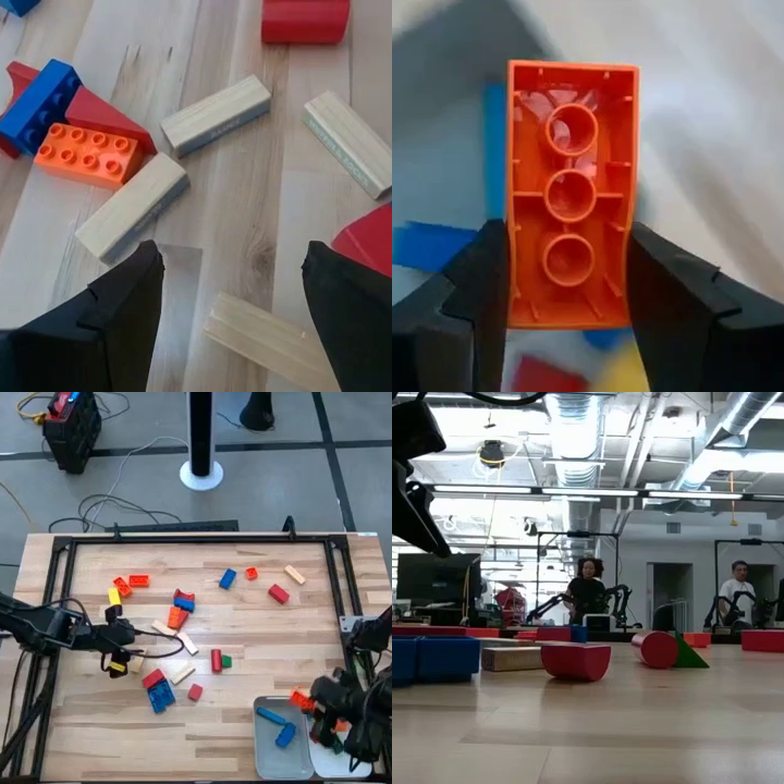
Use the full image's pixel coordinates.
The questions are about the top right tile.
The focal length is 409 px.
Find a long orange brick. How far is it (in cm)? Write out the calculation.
Location: (570, 192)
Endpoints: (572, 63), (572, 328)
Size in pixels = 328 - 63 = 265 px
Actual size ≈ 6.3 cm
Distance = focal length · actual size / size in pixels = 409 · 6.3 / 265 = 9.7 cm
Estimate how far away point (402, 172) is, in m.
0.252
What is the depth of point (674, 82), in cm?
23.7
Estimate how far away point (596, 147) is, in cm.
10.3
